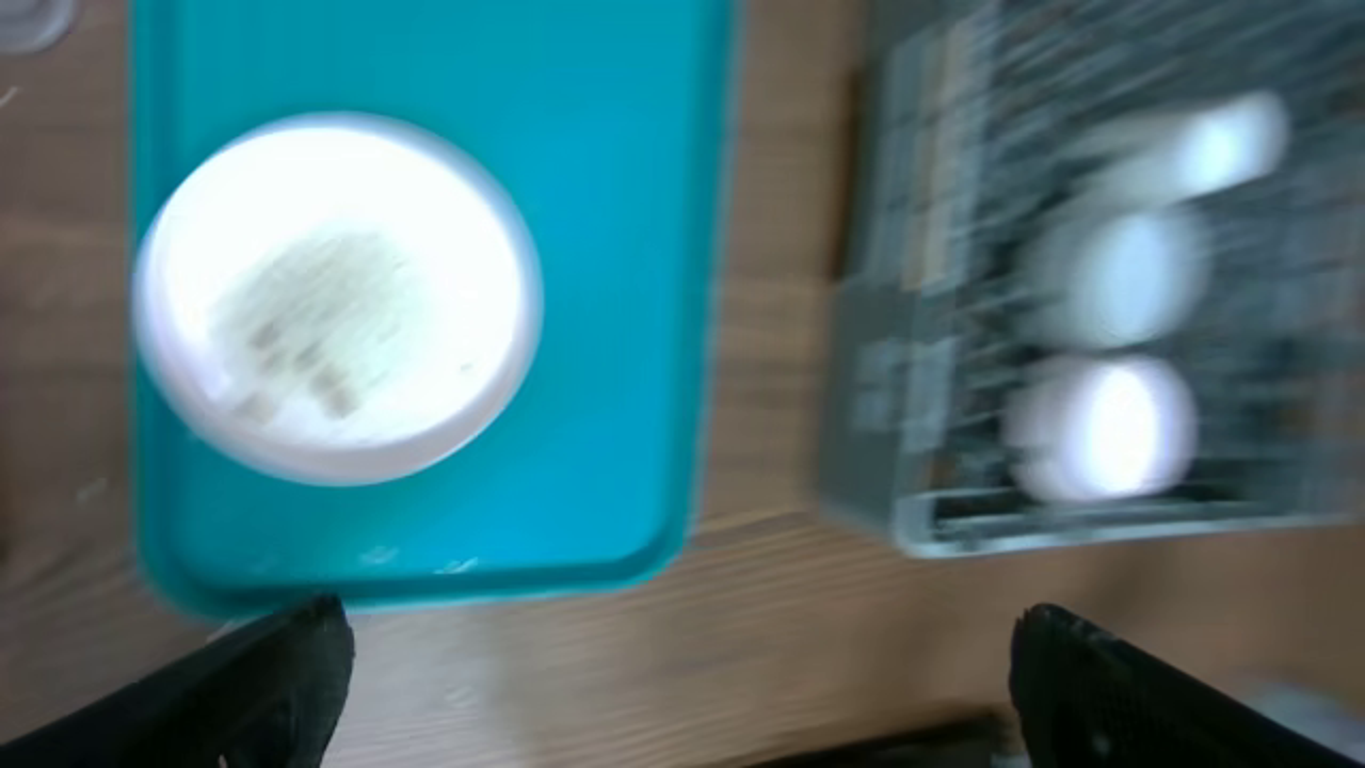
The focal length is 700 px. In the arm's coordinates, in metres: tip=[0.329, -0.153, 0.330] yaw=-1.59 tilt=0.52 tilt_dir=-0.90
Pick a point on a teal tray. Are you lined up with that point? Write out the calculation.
Teal tray: at (576, 88)
Spot straight below the gripper: (450, 370)
Error right in the image ≈ 0.079 m
Error up in the image ≈ 0.167 m
Image right, in the arm's axes = (cos(yaw), sin(yaw)) = (cos(-1.59), sin(-1.59)) = (-0.019, -1.000)
Image up, in the arm's axes = (-sin(yaw), cos(yaw)) = (1.000, -0.019)
Move = error right × image right + error up × image up = 0.079 × (-0.019, -1.000) + 0.167 × (1.000, -0.019) = (0.165, -0.082) m
New position = tip + move = (0.329, -0.153) + (0.165, -0.082) = (0.494, -0.235) m
Distance to move = √(0.165² + (-0.082)²) = 0.184 m
Lined up (within 0.02 m)? 0.184 ≥ 0.02, so no
